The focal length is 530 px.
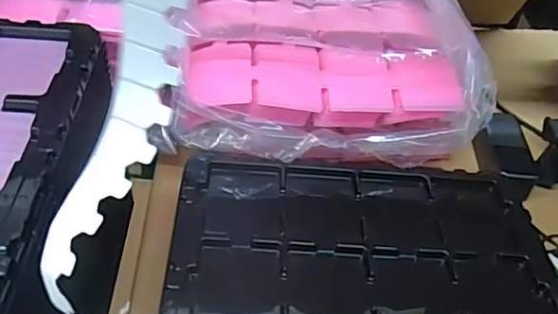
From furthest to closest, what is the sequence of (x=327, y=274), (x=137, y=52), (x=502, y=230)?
(x=502, y=230)
(x=327, y=274)
(x=137, y=52)

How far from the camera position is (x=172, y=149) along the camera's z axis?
2.193 feet

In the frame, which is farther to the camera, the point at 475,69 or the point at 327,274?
the point at 475,69

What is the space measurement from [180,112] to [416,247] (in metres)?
0.297

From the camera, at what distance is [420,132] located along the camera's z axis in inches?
23.38

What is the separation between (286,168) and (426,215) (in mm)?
160

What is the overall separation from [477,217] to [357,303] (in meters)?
0.179

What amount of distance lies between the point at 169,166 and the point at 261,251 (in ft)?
0.755

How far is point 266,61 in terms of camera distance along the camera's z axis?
62.7 centimetres

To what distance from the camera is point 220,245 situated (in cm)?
51.0

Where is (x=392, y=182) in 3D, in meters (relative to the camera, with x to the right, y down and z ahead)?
(0.130, 0.029, 0.608)

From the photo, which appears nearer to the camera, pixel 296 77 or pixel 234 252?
pixel 234 252

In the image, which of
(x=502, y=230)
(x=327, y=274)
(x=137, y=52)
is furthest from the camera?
(x=502, y=230)

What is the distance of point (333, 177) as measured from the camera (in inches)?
23.62

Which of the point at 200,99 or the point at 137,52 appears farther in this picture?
the point at 200,99

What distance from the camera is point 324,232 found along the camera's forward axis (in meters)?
0.534

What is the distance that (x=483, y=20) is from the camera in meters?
0.960

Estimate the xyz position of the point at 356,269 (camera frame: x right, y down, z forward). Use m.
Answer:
(0.075, 0.108, 0.509)

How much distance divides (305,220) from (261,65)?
19.5 centimetres

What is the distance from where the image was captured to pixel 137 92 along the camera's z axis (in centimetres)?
25.5

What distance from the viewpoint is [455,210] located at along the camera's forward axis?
57.6 cm

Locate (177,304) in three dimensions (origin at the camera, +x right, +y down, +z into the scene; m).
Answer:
(-0.087, 0.127, 0.461)

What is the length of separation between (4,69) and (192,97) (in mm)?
188
